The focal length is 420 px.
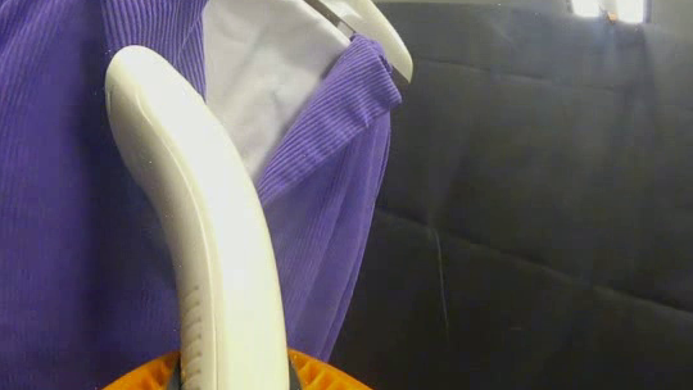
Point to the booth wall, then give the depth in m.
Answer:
(596, 208), 0.664 m

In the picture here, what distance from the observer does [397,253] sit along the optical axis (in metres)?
0.81

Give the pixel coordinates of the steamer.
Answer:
[211,245]

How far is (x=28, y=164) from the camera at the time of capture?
15.0cm

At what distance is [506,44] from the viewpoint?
857mm

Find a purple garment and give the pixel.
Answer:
[5,208]

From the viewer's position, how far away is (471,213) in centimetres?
77.2

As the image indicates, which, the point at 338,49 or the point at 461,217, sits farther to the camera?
the point at 461,217

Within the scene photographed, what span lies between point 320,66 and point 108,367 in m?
0.28

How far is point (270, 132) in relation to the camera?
27.1 cm

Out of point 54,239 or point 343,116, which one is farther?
point 343,116

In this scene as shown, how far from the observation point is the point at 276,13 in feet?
0.84

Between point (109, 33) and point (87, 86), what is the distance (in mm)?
31

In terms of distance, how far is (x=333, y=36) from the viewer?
30.1cm

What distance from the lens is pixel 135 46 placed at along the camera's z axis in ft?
0.49

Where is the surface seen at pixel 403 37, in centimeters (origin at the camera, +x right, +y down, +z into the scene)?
(16.3, -44.6, 99.6)

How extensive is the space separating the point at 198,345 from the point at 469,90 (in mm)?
873

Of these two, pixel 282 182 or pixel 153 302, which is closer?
pixel 153 302

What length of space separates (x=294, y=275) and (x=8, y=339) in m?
0.20

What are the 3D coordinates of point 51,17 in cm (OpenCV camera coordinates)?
(-12.9, -9.5, 14.1)
